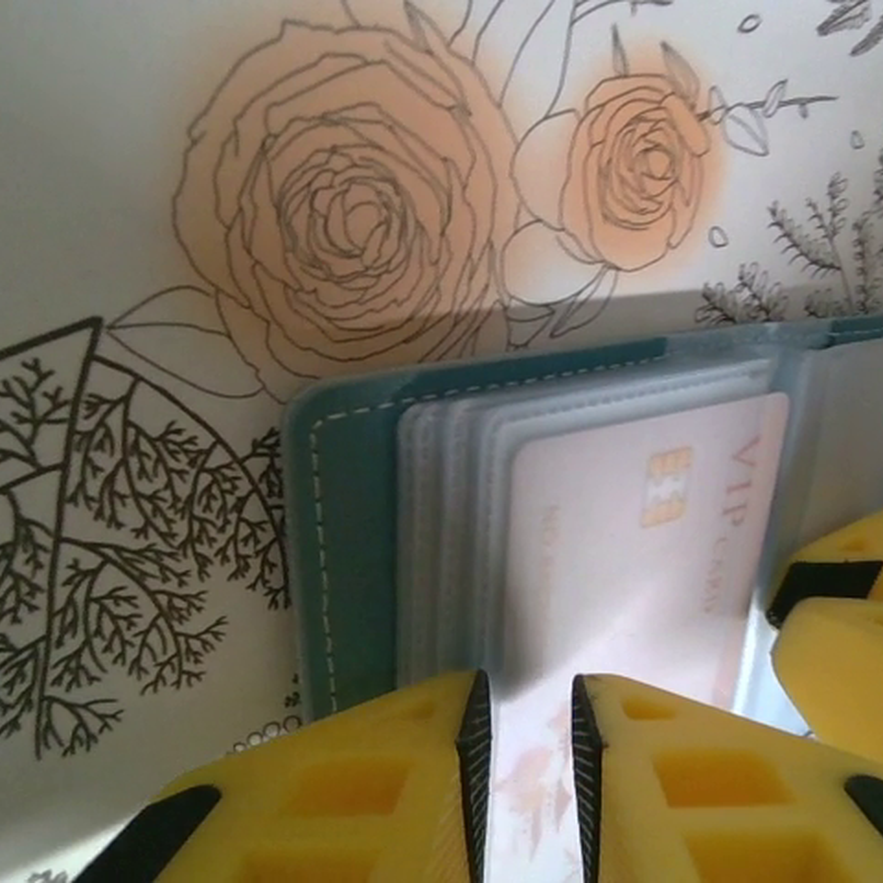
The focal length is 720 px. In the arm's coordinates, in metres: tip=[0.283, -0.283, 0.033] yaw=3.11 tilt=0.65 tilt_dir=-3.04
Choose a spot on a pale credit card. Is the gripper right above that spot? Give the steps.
Pale credit card: pixel (637, 519)
Where the gripper would land: (508, 682)
Gap right in the image ≈ 0.022 m
Gap up in the image ≈ 0.019 m
Image right, in the arm's axes = (cos(yaw), sin(yaw)) = (cos(3.11), sin(3.11)) = (-1.000, 0.032)
Image up, in the arm's axes = (-sin(yaw), cos(yaw)) = (-0.032, -1.000)
Move = gap right · image right + gap up · image up = 0.022 · (-1.000, 0.032) + 0.019 · (-0.032, -1.000) = (-0.023, -0.018) m
New position = tip + move = (0.283, -0.283) + (-0.023, -0.018) = (0.260, -0.301) m
Length of the move = √((-0.023)² + (-0.018)²) = 0.029 m
Lined up (within 0.02 m)? 0.029 ≥ 0.02, so no
